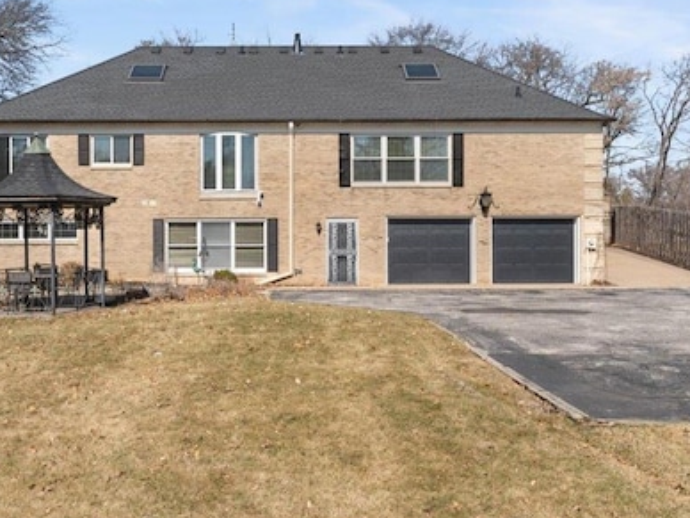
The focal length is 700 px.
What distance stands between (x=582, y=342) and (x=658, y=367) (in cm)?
176

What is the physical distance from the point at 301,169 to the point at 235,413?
633 inches

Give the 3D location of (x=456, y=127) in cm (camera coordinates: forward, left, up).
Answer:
(2354, -366, 438)

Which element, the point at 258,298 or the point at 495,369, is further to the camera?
the point at 258,298

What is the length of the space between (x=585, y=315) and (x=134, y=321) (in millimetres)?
8964

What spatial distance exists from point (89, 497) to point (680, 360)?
8169 millimetres

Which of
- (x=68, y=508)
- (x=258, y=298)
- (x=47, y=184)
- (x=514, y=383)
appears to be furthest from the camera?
(x=258, y=298)

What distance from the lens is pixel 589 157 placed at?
78.5 feet

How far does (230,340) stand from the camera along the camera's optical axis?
10422mm

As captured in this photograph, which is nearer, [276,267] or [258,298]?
[258,298]

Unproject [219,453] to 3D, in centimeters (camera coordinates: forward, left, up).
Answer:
(687, 123, -189)

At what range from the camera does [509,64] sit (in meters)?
49.2

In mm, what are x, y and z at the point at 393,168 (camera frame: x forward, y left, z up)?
(23531, -1604, 3035)

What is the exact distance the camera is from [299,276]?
2291 cm

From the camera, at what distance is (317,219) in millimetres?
23214

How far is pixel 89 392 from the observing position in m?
8.65

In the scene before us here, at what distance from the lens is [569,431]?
23.7 feet

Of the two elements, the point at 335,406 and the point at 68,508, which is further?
the point at 335,406

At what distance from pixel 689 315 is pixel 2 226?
19.9m

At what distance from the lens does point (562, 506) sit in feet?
19.0

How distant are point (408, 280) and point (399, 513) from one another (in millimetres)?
17917

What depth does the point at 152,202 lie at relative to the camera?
74.7 ft

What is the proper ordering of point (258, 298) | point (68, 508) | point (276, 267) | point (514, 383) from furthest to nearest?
point (276, 267)
point (258, 298)
point (514, 383)
point (68, 508)
